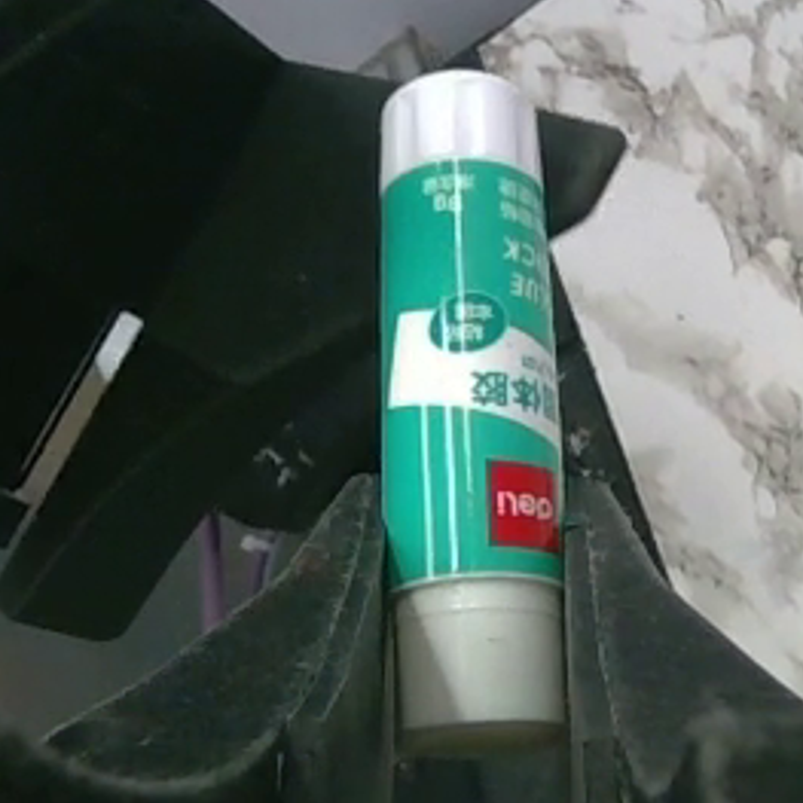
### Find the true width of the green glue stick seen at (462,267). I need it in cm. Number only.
1.8

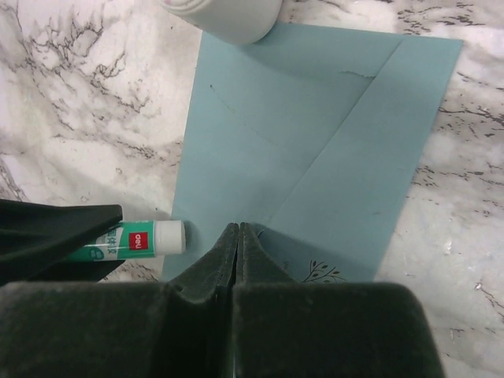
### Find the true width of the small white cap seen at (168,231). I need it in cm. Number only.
1.5

